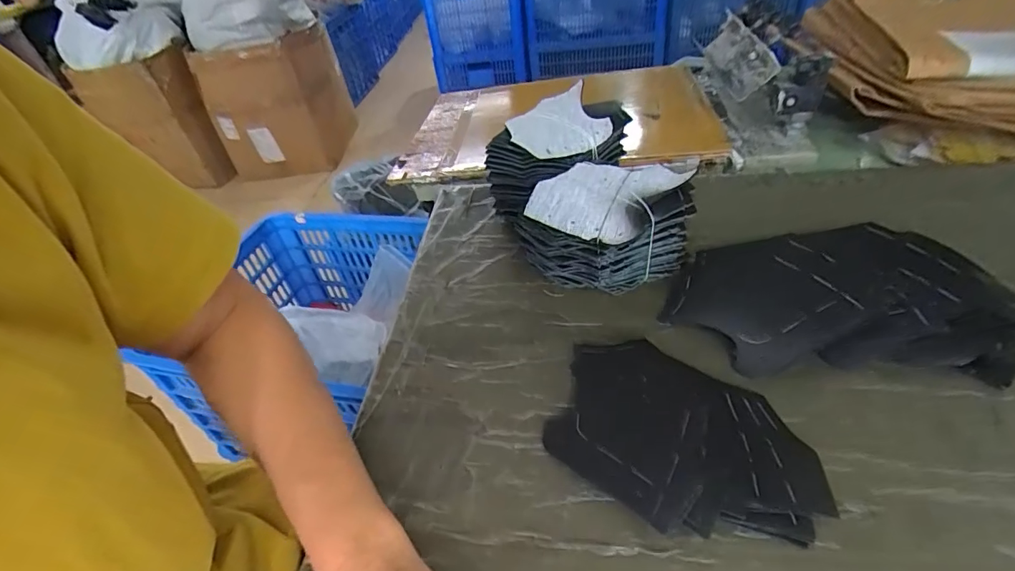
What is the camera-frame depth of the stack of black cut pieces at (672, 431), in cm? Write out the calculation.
Edges: (571, 390), (838, 515)
Real size parallel to the image plane: about 20.3 cm
Size in pixels = sqrt((838 - 571)^2 + (515 - 390)^2) = 295 px
Focal length: about 480 px
Distance from the camera = focal length * real size / size in pixels = 480 * 20.3 / 295 = 33.0 cm
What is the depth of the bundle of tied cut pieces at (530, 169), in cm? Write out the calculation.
Edges: (489, 189), (630, 116)
Real size parallel to the image plane: about 17.8 cm
Size in pixels = sqrt((630 - 489)^2 + (189 - 116)^2) = 159 px
Distance from the camera = focal length * real size / size in pixels = 480 * 17.8 / 159 = 53.7 cm
